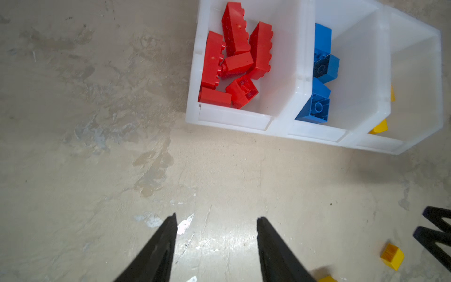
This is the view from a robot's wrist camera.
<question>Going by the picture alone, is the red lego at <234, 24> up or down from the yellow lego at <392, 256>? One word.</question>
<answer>Up</answer>
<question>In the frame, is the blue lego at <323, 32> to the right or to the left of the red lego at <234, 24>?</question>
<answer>Right</answer>
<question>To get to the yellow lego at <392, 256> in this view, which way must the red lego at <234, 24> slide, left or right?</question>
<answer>Right</answer>
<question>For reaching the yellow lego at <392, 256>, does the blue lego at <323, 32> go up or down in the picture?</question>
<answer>Down</answer>
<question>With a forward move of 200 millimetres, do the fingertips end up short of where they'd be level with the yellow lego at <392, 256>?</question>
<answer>No</answer>
